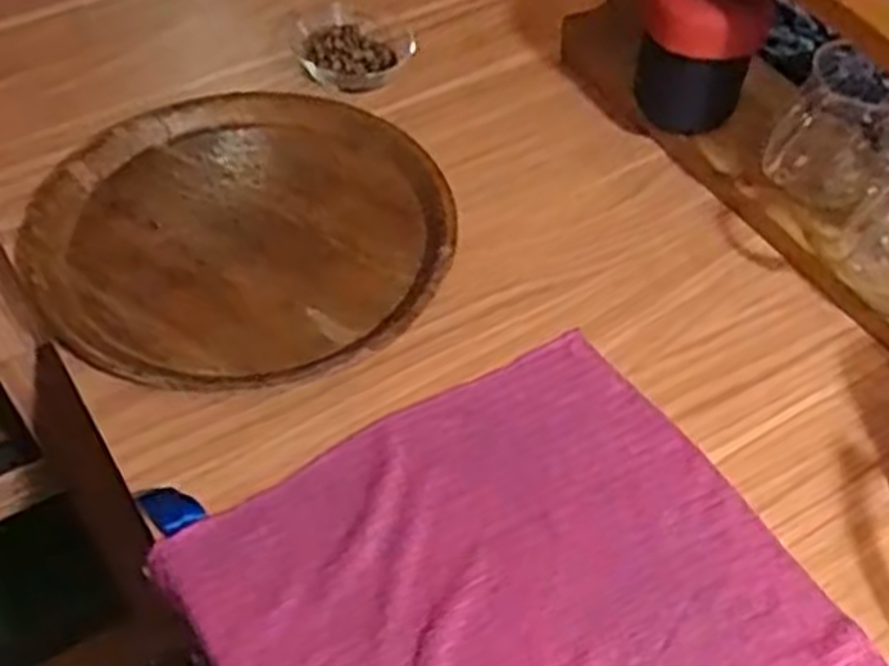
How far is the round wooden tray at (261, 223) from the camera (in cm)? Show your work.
Endpoints: (14, 242), (455, 242)
Physical size ~ 31.8 cm
Size in the image = 455 - 14 = 441 px
Focal length ~ 1020 px
Distance = focal length * physical size / size in the image = 1020 * 31.8 / 441 = 73.6 cm
